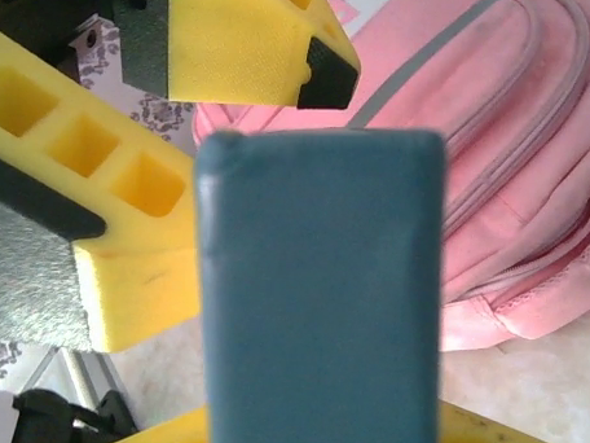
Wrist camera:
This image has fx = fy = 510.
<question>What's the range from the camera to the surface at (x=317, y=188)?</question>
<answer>4.5 centimeters</answer>
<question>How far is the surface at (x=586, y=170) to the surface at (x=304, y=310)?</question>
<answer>27.9 centimeters</answer>
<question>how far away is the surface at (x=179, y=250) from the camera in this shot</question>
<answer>8.1 centimeters</answer>
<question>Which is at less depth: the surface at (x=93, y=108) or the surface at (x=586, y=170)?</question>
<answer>the surface at (x=93, y=108)</answer>
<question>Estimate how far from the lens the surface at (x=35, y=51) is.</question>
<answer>13.0 centimeters</answer>
